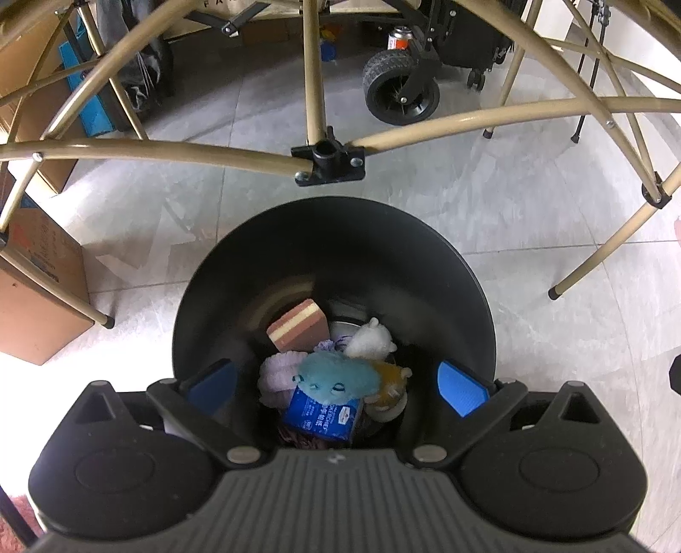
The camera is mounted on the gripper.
Is point x=349, y=321 nearer the camera than point x=595, y=173, or is it the reverse? point x=349, y=321
Tell me by how much point x=266, y=78 is farther from the camera than point x=184, y=370. 576 millimeters
Estimate the camera's range to point x=317, y=62. 215 millimeters
